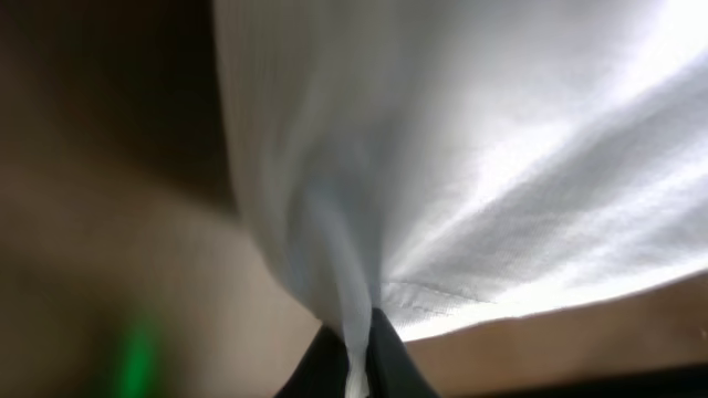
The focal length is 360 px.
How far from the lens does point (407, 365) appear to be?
63 millimetres

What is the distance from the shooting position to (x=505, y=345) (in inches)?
6.52

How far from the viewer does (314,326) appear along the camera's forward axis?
0.397 feet

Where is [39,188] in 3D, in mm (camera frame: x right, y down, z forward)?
(-60, -2, 67)

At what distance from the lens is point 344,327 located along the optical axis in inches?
3.18

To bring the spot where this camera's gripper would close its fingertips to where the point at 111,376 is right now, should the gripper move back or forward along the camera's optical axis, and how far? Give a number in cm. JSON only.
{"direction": "forward", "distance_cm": 2.1}

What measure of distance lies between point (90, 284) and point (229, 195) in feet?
0.149

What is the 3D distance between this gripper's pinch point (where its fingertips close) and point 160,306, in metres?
0.053

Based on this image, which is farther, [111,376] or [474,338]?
[474,338]

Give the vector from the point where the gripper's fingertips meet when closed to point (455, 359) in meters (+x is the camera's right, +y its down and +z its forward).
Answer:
(0.046, 0.040, 0.069)

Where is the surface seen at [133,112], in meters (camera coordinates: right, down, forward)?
(-0.039, -0.015, 0.062)

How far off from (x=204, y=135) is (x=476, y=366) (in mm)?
170

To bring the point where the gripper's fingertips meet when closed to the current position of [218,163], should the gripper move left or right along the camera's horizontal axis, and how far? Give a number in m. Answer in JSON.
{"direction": "left", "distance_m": 0.026}

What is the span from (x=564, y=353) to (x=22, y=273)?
0.225m

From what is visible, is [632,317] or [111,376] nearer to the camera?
[111,376]

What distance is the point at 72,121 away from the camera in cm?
6.0

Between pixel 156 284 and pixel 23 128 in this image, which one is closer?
pixel 23 128

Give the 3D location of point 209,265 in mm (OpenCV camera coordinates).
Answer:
(-37, 17, 90)

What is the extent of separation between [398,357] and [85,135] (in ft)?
0.225

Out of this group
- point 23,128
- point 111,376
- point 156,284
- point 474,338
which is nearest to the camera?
point 23,128

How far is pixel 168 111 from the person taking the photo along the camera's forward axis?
6.2cm

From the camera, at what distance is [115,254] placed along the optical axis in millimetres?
82

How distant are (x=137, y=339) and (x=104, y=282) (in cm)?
2.9

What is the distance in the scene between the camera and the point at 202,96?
0.060 m

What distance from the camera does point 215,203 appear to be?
0.077 metres

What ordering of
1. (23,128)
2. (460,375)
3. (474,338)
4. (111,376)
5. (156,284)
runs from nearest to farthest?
(23,128) < (156,284) < (111,376) < (474,338) < (460,375)
